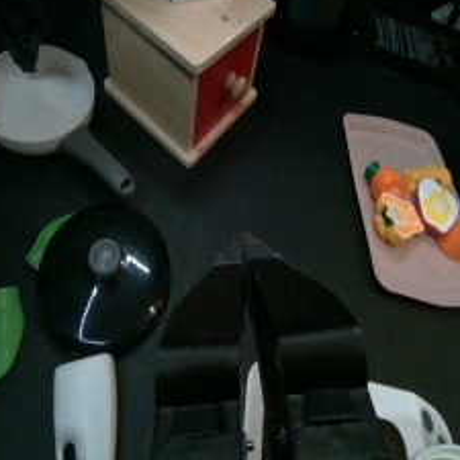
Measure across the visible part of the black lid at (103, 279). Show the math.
Actual size: about 11.4 cm
Edge pixels: (39, 279), (168, 279)
Size in pixels = 168 - 39 = 129 px
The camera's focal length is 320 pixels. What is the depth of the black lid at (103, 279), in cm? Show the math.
Distance = focal length * actual size / size in pixels = 320 * 11.4 / 129 = 28.3 cm
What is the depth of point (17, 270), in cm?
31.0
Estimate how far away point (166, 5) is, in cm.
36.2
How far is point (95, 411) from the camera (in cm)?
23.6
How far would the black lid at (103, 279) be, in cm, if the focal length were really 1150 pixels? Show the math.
Distance = focal length * actual size / size in pixels = 1150 * 11.4 / 129 = 101.6 cm
